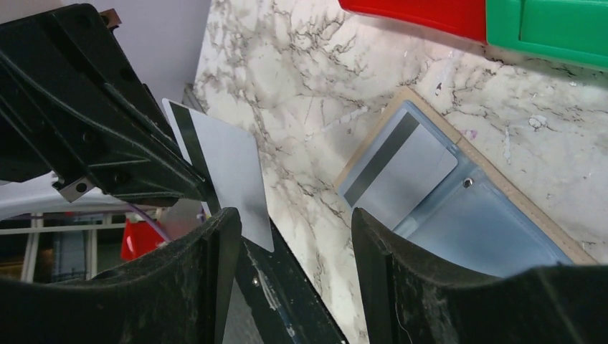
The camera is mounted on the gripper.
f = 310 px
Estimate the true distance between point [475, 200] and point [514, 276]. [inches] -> ~6.2 in
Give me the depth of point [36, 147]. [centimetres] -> About 17.0 cm.
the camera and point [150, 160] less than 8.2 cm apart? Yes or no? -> No
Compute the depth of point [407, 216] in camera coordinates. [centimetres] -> 21.1 cm.
